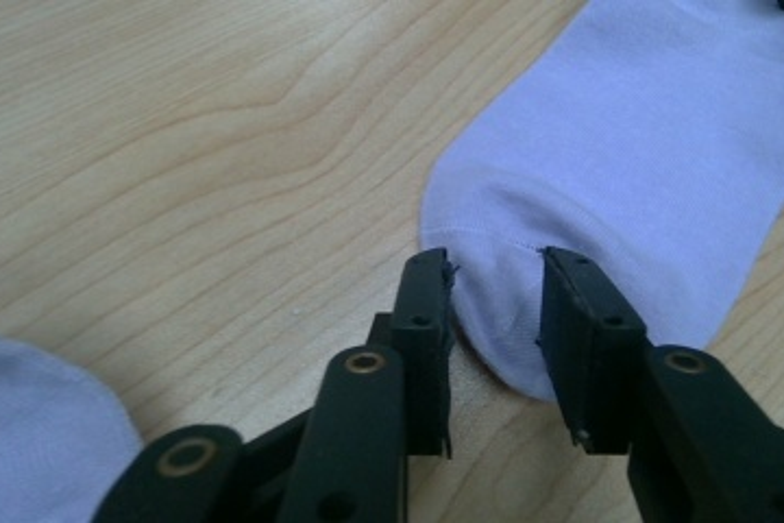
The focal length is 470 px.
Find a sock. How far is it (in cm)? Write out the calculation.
Location: (630, 160)
Opposite edges: (523, 74), (759, 242)
Span in the image = √((759 − 523)² + (242 − 74)²) = 290 px
Actual span ≈ 8.1 cm
Distance = focal length × actual span / span in the image = 470 × 8.1 / 290 = 13.1 cm
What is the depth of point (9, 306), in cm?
10.9
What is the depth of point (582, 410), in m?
0.074
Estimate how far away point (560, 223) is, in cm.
10.2
